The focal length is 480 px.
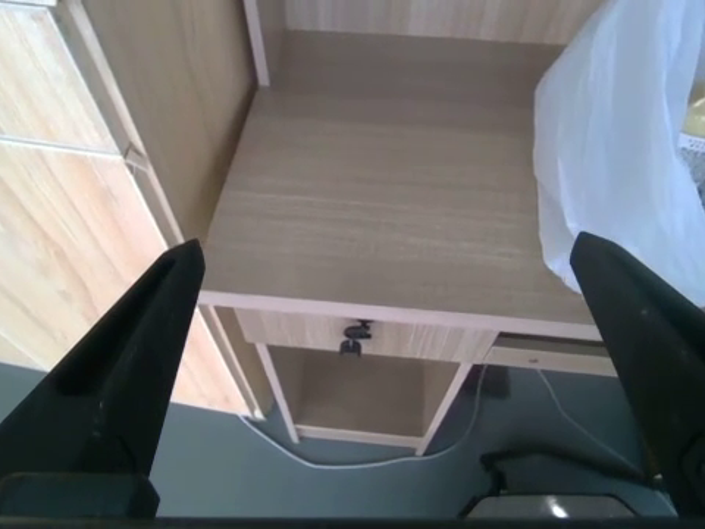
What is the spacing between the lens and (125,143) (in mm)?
405

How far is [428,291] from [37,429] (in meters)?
0.401

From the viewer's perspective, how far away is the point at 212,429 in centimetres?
104.8

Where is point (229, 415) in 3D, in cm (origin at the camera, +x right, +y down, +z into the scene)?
(-27.4, 33.5, 106.9)

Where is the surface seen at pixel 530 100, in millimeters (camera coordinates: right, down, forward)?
(228, -210, 632)

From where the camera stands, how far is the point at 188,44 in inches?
18.44

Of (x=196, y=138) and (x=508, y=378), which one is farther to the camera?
(x=508, y=378)

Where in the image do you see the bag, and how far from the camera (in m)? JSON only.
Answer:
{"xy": [635, 162], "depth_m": 0.384}

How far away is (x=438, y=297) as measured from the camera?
45.2cm

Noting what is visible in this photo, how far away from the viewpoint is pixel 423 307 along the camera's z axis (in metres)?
0.445

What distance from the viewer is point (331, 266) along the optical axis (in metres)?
0.470

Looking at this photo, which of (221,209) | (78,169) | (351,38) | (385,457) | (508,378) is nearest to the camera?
(78,169)

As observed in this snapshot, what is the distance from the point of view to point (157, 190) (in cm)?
46.0

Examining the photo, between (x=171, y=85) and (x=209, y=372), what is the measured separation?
0.526 m

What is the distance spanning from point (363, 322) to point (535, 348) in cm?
19.6

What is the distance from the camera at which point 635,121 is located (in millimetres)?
390

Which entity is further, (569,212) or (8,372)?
(8,372)

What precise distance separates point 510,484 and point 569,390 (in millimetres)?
266
